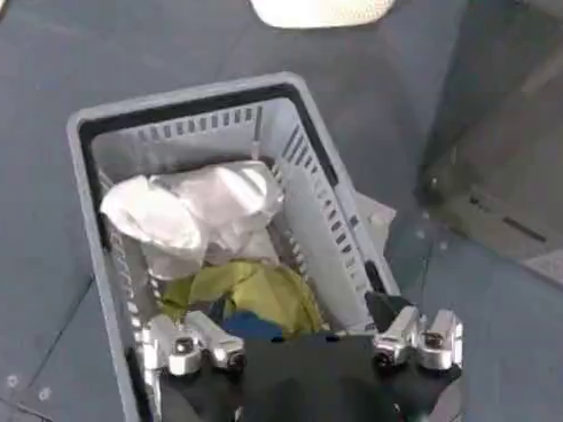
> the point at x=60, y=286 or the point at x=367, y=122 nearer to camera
the point at x=60, y=286
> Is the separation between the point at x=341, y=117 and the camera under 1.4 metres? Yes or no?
Yes
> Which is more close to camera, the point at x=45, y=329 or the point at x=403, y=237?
The point at x=45, y=329, it seems.
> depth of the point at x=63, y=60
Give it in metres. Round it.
It's 0.76 metres away.
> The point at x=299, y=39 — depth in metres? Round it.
Around 0.84 metres.
